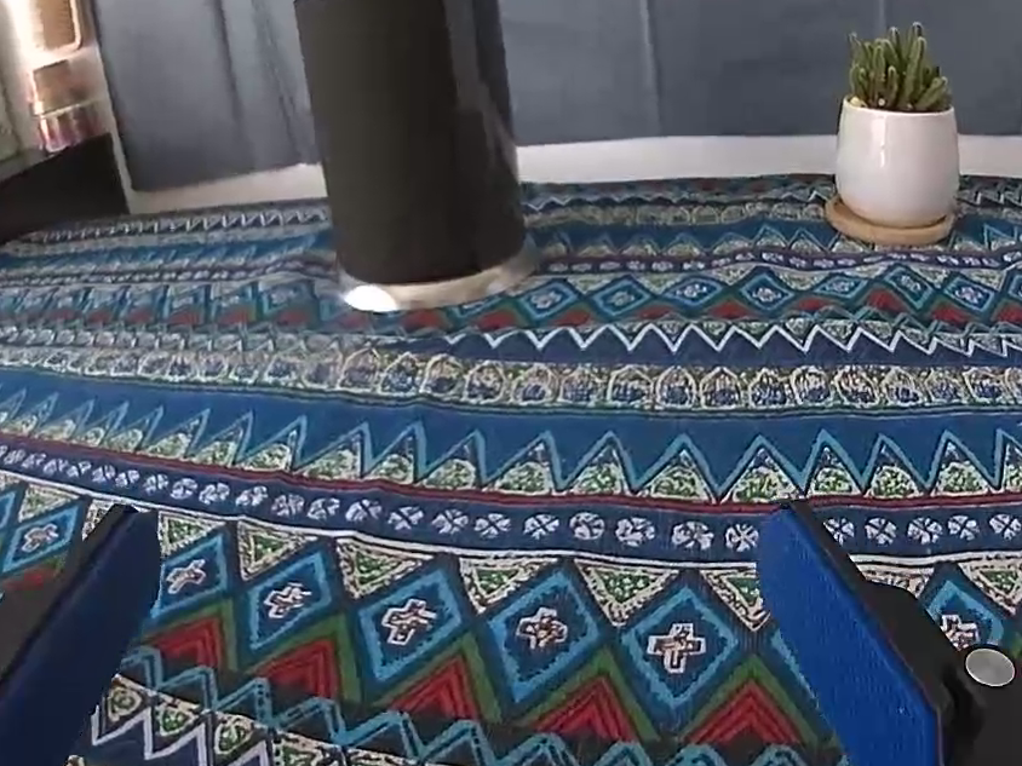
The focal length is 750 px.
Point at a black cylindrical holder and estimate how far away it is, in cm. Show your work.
Pixel: (413, 127)
Endpoints: (320, 155), (511, 127)
Size in pixels = √((511 − 320)² + (155 − 127)²) = 193 px
True size ≈ 9.8 cm
Distance = focal length × true size ÷ size in pixels = 750 × 9.8 ÷ 193 = 38.1 cm
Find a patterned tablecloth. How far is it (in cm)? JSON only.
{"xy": [692, 418], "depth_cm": 25.5}
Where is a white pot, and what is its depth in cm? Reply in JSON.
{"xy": [897, 151], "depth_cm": 34.9}
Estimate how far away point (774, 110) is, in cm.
56.7
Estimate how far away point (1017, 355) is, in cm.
24.4
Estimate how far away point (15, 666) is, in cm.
6.6
